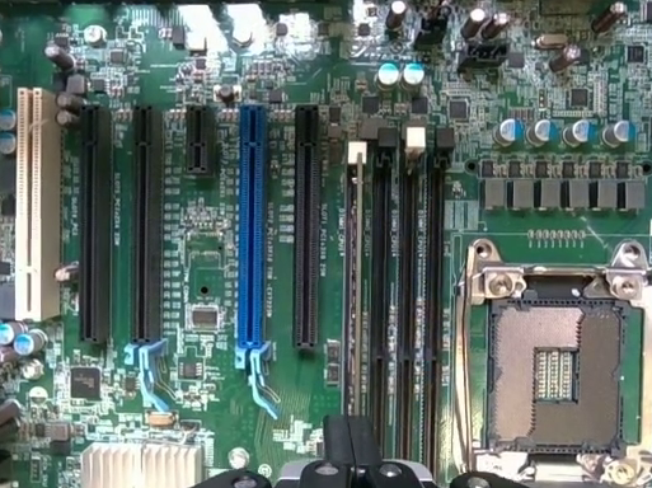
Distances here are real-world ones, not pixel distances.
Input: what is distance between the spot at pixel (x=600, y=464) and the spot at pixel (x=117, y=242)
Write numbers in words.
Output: Eight inches
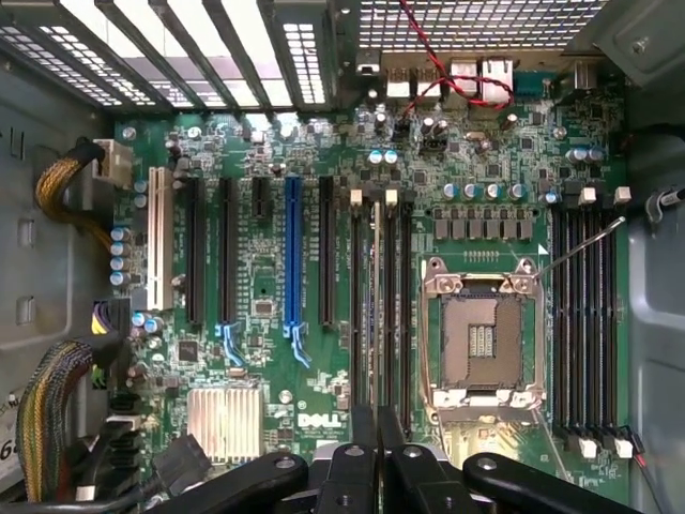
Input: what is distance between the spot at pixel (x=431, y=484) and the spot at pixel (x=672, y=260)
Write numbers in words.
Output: Nine inches
